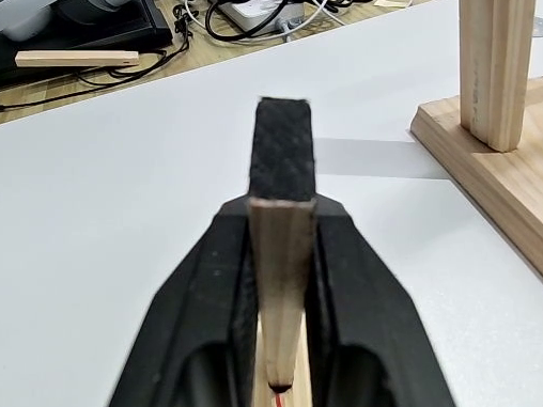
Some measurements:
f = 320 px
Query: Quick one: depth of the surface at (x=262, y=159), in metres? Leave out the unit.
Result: 0.063
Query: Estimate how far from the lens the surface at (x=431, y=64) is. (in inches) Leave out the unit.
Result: 12.7
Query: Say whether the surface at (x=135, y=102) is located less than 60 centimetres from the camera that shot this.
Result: yes
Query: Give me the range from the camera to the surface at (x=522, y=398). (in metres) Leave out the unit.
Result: 0.140
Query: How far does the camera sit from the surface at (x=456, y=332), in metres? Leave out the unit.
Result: 0.160
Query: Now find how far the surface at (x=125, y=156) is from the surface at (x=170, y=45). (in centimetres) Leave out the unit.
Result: 23.3
